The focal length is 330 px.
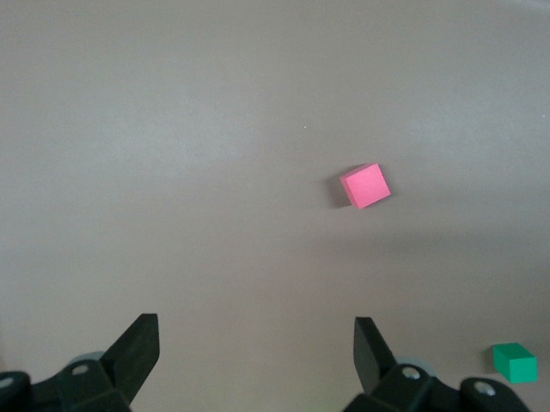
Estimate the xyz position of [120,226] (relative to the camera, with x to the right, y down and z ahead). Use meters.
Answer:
(-0.305, 0.032, 0.644)

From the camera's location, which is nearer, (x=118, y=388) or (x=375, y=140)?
(x=118, y=388)

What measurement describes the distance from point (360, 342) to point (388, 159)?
52.2cm

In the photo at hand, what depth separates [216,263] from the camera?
0.652m

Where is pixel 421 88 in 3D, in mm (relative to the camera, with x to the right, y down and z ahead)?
(260, -219, 598)

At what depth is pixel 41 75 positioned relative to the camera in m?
0.605

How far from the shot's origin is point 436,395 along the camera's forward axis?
10.0 cm

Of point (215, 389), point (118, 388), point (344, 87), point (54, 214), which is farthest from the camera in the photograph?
point (215, 389)

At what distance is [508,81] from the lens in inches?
23.33

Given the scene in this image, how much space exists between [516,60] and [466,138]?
15.7cm

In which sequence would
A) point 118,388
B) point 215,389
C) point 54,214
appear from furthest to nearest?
1. point 215,389
2. point 54,214
3. point 118,388

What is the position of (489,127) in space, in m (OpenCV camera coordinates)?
(0.388, -0.151, 0.605)

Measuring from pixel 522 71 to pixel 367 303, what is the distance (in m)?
0.509

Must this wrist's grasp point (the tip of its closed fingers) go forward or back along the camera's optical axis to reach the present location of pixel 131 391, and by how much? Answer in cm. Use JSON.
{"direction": "back", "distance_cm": 3.9}

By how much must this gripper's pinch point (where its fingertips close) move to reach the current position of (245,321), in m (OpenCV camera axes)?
(-0.055, 0.162, 0.504)

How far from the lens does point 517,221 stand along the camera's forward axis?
0.628 meters

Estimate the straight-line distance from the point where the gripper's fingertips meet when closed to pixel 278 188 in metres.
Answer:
0.475

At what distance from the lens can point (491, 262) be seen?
641 millimetres

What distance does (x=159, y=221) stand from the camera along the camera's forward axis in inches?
25.26

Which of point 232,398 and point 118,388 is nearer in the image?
point 118,388

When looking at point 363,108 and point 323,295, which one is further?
point 323,295

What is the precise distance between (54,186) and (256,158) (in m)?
0.393

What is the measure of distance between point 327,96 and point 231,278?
15.34 inches

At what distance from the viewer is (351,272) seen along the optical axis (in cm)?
64.9

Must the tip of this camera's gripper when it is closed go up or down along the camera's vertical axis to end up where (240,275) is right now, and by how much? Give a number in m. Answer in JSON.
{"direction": "down", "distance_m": 0.068}

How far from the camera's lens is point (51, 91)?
1.998 feet

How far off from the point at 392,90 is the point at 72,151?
0.604 metres
